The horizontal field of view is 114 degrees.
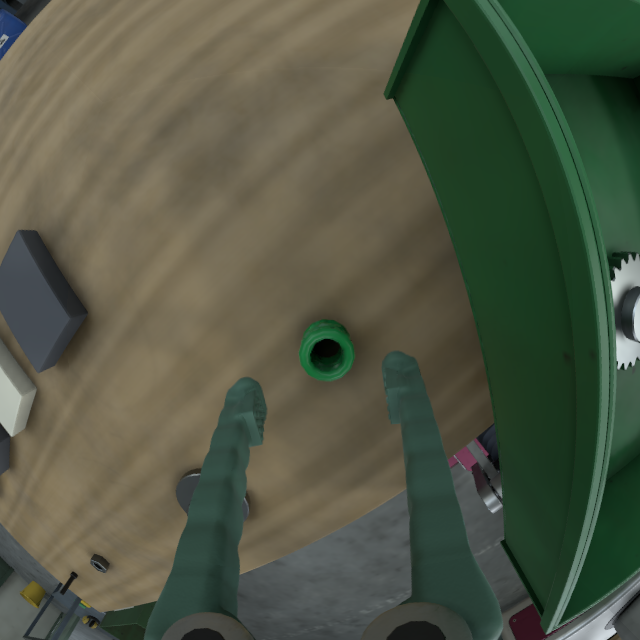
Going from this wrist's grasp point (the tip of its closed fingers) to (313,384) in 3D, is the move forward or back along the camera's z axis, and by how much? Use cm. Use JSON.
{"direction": "forward", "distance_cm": 9.5}

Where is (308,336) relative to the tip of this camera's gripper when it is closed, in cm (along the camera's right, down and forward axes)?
(-0.9, -2.5, 5.0)

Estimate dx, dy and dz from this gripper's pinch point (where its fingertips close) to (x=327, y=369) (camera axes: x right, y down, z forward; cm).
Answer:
(0.4, 0.0, 6.1)

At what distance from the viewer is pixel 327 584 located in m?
1.414

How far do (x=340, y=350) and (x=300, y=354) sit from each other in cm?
4.3

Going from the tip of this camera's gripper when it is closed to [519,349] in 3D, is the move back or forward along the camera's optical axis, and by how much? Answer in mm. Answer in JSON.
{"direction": "back", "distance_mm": 51}

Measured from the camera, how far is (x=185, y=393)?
26.8 cm

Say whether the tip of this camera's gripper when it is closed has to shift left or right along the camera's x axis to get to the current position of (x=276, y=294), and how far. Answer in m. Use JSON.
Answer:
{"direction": "left", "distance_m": 0.036}

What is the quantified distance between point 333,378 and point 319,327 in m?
0.038

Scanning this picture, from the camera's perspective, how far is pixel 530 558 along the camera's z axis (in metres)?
0.142

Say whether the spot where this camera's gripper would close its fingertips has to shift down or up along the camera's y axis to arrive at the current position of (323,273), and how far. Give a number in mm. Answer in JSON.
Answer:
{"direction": "up", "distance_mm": 72}

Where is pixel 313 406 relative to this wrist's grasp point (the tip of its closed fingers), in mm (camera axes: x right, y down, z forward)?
(-7, 38, 99)

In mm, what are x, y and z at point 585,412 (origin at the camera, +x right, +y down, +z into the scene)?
(82, 29, 73)

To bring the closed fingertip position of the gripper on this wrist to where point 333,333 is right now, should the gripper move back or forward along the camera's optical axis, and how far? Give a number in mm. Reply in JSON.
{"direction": "forward", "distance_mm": 48}

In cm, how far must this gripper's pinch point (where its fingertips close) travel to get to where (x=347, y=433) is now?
12.5

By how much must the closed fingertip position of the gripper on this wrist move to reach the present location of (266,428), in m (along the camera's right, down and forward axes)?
(-0.049, 0.061, 0.104)

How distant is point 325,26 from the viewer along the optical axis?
0.668 feet

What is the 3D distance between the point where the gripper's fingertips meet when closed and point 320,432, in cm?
12.2

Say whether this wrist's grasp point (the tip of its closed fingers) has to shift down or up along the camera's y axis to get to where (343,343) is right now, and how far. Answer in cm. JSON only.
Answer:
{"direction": "up", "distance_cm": 2.0}
